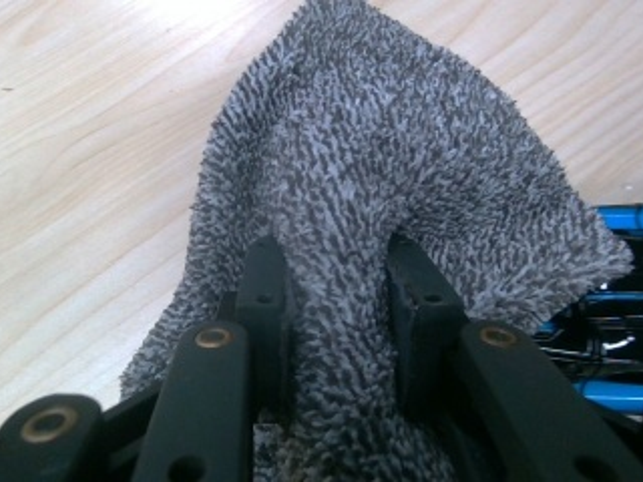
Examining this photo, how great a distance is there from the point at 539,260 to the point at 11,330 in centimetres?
17.2

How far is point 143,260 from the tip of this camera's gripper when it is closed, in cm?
8.3

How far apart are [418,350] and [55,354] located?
13.8 centimetres

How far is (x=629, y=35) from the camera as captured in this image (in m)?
0.19

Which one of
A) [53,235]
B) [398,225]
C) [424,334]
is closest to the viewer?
[424,334]

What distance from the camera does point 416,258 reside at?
3.29 inches

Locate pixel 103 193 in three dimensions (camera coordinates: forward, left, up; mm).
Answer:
(168, 87, 19)

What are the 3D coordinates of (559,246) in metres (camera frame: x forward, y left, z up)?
(0.097, -0.051, -0.001)

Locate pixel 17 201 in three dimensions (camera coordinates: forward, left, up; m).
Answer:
(0.166, 0.123, 0.016)

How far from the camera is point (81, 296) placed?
0.16 m

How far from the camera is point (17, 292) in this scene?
15.6 cm

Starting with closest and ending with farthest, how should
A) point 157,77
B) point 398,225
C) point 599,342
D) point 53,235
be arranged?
1. point 398,225
2. point 599,342
3. point 53,235
4. point 157,77

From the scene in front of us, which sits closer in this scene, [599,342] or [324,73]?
[324,73]

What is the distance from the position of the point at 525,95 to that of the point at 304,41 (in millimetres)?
125

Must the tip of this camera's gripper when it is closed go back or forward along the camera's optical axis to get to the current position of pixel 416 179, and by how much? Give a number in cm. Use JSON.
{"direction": "back", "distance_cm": 2.5}

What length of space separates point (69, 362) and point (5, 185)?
0.260ft

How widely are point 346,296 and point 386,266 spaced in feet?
0.04

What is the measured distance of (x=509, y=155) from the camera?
3.75 inches

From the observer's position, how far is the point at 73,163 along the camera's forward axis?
0.17 m

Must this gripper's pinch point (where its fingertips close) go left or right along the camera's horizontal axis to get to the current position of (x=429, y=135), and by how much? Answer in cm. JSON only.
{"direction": "right", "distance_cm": 2.0}

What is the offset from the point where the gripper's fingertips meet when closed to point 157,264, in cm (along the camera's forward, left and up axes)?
(4.7, 6.3, -0.1)

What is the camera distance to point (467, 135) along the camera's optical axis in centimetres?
9.3

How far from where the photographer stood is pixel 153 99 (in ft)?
0.59

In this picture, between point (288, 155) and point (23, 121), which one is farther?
point (23, 121)

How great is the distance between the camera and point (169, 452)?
47mm

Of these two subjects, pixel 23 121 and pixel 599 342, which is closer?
pixel 599 342

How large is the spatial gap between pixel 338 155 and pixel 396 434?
51 mm
